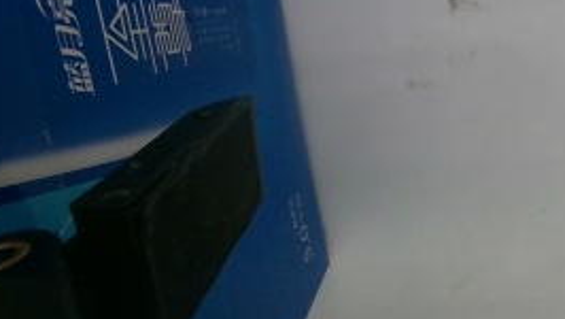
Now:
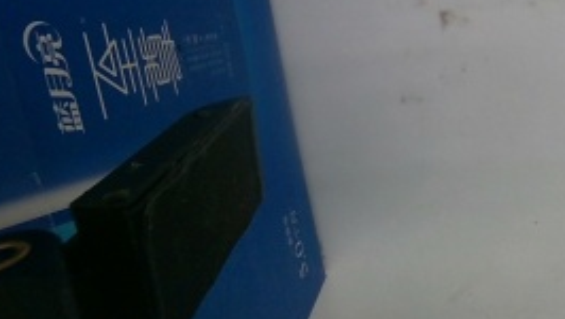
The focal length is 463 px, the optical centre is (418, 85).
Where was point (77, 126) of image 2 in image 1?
[87, 87]
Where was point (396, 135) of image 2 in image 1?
[402, 120]
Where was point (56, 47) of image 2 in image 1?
[67, 5]
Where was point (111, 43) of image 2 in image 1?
[122, 7]
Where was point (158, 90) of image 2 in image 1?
[168, 59]
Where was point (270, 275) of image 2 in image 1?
[276, 257]
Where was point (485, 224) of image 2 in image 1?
[491, 211]
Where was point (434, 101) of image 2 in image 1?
[442, 85]
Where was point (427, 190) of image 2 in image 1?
[434, 176]
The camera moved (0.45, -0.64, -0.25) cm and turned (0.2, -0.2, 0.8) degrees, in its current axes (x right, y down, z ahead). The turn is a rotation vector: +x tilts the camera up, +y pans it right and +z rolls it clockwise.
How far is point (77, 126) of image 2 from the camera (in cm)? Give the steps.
In image 1: (87, 87)
Lens distortion: small
With the camera's turn undone = (87, 87) rotated by (-0.2, 0.2, -0.8) degrees = (89, 93)
Parallax in y = 93 − 126 = -33 px
Pixels from centre = 93 − 85 = 8 px
Depth = (focal length × move down − pixels from centre × move ahead) ÷ parallax = (463 × (-0.64) − 8 × (-0.25)) ÷ (-33) = (-296.32 − (-2)) ÷ (-33) = -294.32 ÷ (-33) = 8.9 cm
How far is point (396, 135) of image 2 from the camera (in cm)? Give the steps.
In image 1: (402, 120)
Lens distortion: small
With the camera's turn undone = (402, 120) rotated by (-0.2, 0.2, -0.8) degrees = (404, 122)
Parallax in y = 122 − 135 = -13 px
Pixels from centre = 122 − 85 = 37 px
Depth = (focal length × move down − pixels from centre × move ahead) ÷ parallax = (463 × (-0.64) − 37 × (-0.25)) ÷ (-13) = (-296.32 − (-9.25)) ÷ (-13) = -287.07 ÷ (-13) = 22.1 cm
